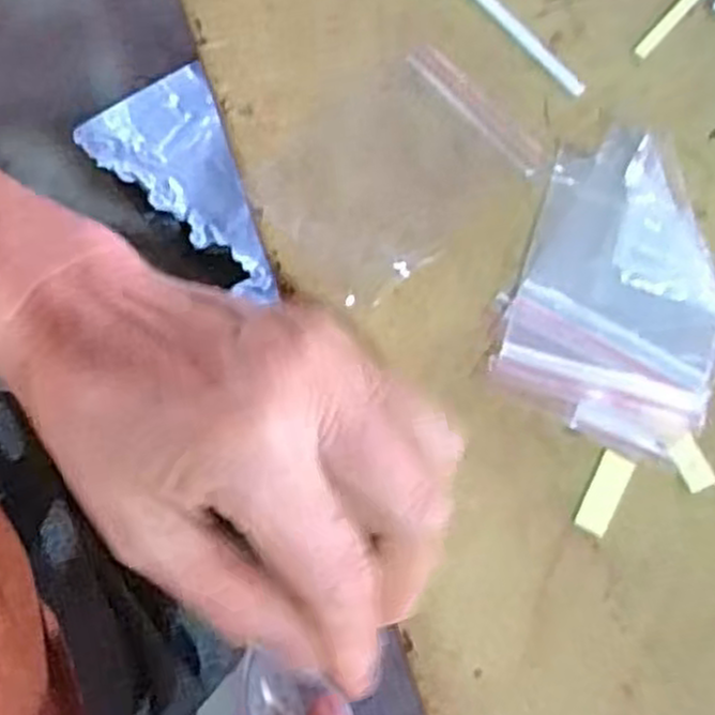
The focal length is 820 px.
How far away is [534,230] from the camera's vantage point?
308 mm

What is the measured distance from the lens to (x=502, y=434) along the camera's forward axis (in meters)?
0.282

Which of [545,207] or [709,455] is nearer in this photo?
[709,455]

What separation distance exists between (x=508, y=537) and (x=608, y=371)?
0.223 feet

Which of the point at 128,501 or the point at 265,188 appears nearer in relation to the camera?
the point at 128,501

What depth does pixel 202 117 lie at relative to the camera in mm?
1148

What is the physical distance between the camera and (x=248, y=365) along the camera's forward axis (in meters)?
0.198

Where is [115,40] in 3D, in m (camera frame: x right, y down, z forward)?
(-0.355, -0.464, 1.204)

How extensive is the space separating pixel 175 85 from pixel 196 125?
6.0 cm

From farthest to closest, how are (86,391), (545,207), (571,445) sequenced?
(545,207), (571,445), (86,391)

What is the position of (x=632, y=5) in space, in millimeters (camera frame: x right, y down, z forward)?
(112, -144, 345)

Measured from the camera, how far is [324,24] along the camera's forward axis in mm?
337

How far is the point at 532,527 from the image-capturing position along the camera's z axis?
0.272 metres

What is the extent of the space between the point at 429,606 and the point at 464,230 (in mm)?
135

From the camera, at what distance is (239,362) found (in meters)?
0.199

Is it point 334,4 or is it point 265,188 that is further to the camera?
point 334,4

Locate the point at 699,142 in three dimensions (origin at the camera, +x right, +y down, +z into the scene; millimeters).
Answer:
(131, -82, 323)

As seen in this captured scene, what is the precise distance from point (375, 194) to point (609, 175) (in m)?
0.088

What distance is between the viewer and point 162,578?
0.211m

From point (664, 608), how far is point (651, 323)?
9.6cm

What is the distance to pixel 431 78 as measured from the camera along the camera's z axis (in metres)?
0.331

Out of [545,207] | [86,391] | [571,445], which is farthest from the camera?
[545,207]

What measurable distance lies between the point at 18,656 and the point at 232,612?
148 millimetres
